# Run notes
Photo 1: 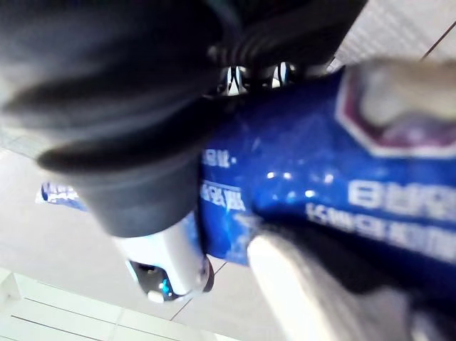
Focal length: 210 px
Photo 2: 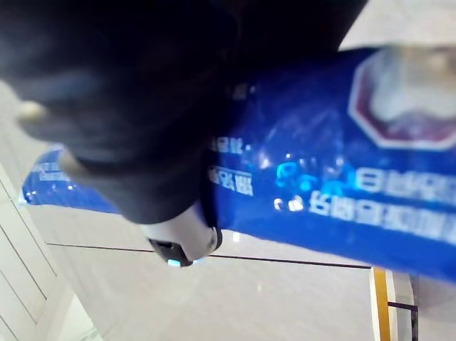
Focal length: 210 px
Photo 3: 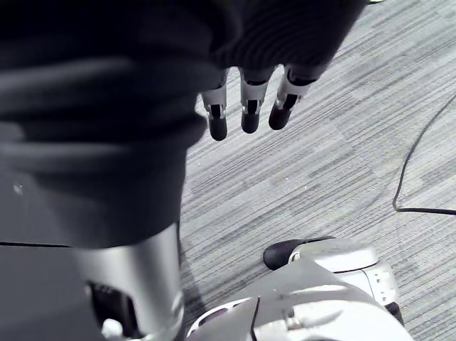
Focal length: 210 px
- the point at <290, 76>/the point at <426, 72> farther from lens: point at <426, 72>
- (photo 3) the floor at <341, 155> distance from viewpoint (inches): 25.4
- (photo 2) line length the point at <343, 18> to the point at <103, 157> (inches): 3.3
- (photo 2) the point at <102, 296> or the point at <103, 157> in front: point at <103, 157>
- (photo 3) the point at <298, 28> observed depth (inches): 2.5
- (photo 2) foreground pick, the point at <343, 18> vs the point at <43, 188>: point at <343, 18>
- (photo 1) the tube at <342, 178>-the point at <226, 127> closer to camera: tube at <342, 178>
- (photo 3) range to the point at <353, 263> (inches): 11.8
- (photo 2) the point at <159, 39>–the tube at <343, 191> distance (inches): 2.3
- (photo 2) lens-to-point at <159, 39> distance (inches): 2.0
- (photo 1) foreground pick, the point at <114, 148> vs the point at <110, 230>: point at <114, 148>
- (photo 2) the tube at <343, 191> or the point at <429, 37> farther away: point at <429, 37>
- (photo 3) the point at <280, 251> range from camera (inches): 22.7
